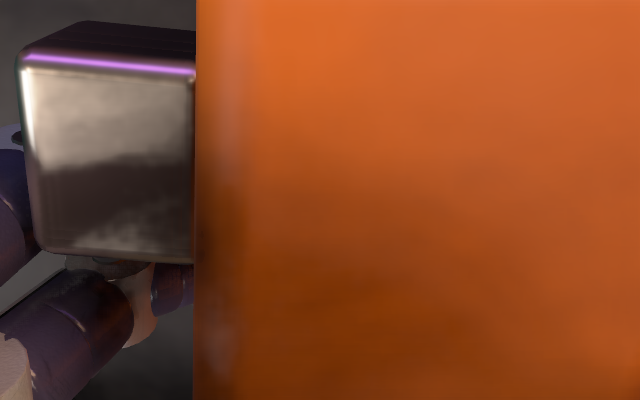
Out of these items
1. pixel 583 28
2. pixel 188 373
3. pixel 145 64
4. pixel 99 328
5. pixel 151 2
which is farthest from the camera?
pixel 188 373

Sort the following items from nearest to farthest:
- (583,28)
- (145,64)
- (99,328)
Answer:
(583,28) → (145,64) → (99,328)

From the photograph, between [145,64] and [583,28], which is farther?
[145,64]

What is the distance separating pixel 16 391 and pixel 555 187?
7.4cm

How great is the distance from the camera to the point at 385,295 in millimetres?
66

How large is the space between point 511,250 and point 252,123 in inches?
1.19

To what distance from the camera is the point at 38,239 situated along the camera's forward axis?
3.31 inches

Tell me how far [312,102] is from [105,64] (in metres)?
0.032

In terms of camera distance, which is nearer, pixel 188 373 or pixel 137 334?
pixel 137 334

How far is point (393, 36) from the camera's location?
0.177 ft

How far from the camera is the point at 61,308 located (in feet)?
0.321

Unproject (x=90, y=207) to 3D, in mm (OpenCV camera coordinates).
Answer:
(-31, 1, 81)

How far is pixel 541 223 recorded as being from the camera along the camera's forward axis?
62 mm

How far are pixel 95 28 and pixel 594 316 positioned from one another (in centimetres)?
7.6

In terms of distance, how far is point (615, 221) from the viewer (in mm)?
62

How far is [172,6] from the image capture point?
0.149 meters

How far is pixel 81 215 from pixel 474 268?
0.052m

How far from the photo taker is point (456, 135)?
5.8 centimetres

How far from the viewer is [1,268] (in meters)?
0.083

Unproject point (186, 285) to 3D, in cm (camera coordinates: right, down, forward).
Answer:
(-2.6, 1.7, 11.8)

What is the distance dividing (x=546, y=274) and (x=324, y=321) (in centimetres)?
2.5

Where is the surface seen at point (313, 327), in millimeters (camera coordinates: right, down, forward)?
(-1, 14, 68)

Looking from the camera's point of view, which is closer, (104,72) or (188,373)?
(104,72)
